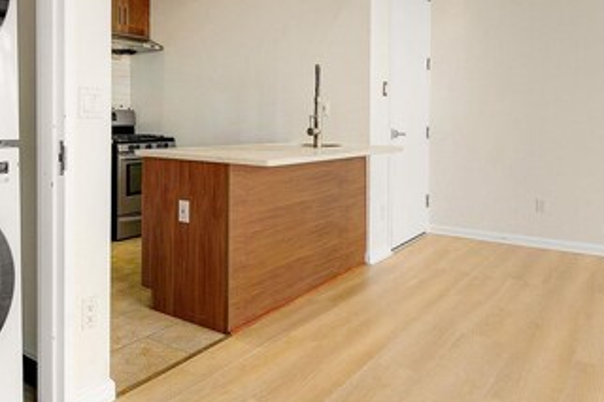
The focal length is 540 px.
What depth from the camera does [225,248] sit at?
2734 mm

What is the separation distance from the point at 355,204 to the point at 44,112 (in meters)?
2.60

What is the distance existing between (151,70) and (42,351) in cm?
377

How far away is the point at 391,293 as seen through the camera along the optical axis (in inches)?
141

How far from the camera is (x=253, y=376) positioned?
238 cm

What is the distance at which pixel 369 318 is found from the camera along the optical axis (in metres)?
3.14

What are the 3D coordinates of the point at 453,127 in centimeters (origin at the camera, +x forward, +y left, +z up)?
(529, -133, 70)

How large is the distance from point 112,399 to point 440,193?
3.97 metres

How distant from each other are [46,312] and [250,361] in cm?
98

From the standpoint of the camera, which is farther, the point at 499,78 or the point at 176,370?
the point at 499,78

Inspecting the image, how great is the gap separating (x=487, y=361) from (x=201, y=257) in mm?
1369

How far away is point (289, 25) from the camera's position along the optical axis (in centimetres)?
429

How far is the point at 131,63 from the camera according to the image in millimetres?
5246

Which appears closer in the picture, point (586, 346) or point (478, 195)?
point (586, 346)

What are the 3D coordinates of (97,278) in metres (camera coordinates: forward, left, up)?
(1.96, 0.76, -0.29)

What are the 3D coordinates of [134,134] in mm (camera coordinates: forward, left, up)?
(5293, 1705, 663)

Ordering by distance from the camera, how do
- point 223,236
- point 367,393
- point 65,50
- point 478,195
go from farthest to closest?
point 478,195 → point 223,236 → point 367,393 → point 65,50

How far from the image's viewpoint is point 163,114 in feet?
16.8

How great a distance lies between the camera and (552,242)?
16.6 feet

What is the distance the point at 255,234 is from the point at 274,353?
0.61 m

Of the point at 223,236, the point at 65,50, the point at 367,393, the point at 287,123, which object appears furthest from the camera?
the point at 287,123

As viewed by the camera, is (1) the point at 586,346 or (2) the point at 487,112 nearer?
(1) the point at 586,346

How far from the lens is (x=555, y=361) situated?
9.11 feet
